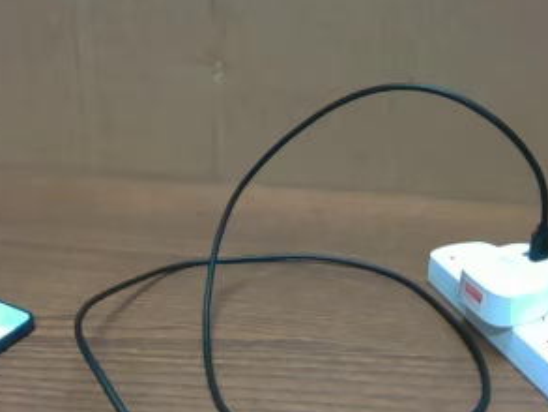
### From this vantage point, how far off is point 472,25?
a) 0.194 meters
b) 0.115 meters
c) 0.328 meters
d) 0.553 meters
d) 0.553 meters

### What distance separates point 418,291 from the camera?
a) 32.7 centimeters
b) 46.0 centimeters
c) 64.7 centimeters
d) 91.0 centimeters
b) 46.0 centimeters

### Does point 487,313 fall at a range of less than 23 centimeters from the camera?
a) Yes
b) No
b) No

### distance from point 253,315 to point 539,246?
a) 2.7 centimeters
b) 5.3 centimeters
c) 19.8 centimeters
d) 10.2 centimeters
c) 19.8 centimeters

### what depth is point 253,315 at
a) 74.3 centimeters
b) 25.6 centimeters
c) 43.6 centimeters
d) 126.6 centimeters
c) 43.6 centimeters

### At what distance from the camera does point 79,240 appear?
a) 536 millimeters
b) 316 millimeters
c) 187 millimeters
a) 536 millimeters

